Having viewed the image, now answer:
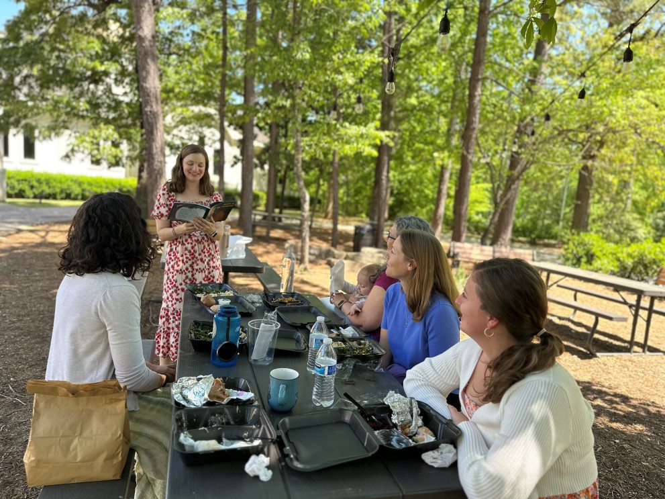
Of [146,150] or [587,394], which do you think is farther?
[146,150]

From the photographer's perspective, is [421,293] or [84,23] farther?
[84,23]

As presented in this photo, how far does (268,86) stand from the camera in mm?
10234

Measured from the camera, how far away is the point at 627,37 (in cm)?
1398

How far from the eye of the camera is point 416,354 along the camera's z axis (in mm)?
2662

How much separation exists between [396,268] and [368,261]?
26.4 feet

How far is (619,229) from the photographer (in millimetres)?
16031

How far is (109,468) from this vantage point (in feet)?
5.88

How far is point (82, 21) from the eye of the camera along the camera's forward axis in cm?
1191

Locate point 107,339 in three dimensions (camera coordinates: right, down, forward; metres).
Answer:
(-1.00, 0.40, 2.12)

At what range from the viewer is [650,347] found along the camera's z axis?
677 cm

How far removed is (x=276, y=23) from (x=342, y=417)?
807 centimetres

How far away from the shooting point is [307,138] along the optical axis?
9.71 meters

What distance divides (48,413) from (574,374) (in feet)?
17.1

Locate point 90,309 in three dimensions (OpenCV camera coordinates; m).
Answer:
(-1.03, 0.25, 2.05)

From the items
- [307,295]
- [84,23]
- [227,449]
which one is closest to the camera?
[227,449]

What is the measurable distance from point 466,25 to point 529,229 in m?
14.6

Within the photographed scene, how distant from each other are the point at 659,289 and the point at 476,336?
533 centimetres

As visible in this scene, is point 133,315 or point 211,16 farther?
point 211,16

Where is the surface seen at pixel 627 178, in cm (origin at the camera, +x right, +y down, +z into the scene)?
(944, -226, 1538)

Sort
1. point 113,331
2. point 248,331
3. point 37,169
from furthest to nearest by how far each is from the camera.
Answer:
point 37,169 → point 248,331 → point 113,331

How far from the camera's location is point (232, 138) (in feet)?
92.6

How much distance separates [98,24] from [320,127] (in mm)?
6884
